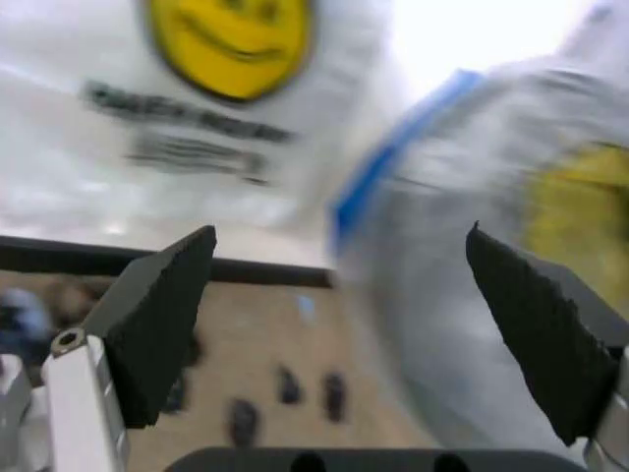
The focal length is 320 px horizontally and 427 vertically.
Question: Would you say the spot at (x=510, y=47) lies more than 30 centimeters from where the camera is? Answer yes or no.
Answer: yes

